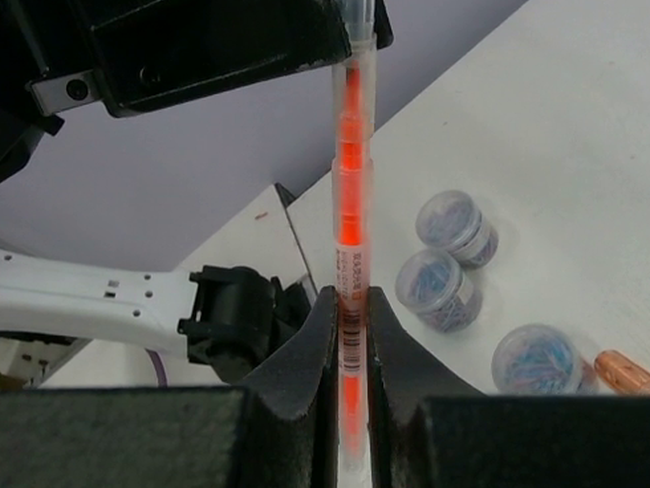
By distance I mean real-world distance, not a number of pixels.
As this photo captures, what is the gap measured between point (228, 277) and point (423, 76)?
0.41m

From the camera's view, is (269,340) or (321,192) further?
(321,192)

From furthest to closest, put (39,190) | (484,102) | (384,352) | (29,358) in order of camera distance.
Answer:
1. (29,358)
2. (39,190)
3. (484,102)
4. (384,352)

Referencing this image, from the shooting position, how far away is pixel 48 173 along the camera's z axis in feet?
2.13

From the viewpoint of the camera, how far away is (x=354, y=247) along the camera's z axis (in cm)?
12.9

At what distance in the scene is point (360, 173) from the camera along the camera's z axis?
0.389 feet

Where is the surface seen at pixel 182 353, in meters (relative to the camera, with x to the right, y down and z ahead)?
(-0.117, 0.090, 0.441)

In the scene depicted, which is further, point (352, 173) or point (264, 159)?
point (264, 159)

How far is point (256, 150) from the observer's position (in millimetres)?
704

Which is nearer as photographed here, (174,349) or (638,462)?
(638,462)

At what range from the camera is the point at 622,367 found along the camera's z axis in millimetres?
345

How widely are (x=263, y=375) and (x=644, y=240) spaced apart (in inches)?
15.55

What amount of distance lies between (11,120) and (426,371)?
0.23m

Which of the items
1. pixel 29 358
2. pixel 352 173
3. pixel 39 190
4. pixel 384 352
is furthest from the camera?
pixel 29 358

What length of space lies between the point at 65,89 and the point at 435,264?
0.34 meters

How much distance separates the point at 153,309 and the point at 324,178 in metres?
0.33

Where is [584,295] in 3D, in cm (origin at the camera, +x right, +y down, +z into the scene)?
(20.3, 4.0, 39.7)

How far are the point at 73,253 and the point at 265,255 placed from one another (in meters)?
0.28

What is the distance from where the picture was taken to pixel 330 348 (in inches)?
4.05

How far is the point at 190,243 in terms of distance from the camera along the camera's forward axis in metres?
0.77

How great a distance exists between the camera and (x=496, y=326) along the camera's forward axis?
432 mm

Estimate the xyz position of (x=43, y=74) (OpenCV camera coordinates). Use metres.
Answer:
(-0.082, -0.049, 0.155)

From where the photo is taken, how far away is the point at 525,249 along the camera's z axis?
0.45 meters
